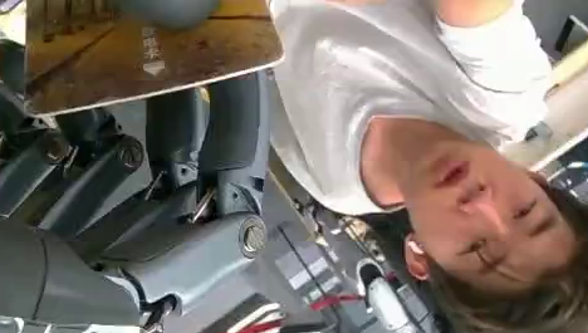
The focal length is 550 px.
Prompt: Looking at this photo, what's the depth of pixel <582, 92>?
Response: About 271.8 cm from the camera.

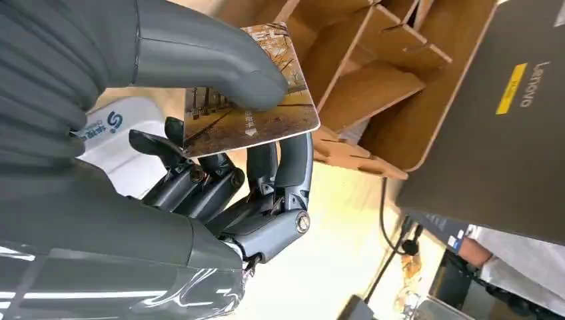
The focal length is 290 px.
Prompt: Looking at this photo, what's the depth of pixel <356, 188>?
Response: About 38.5 cm from the camera.

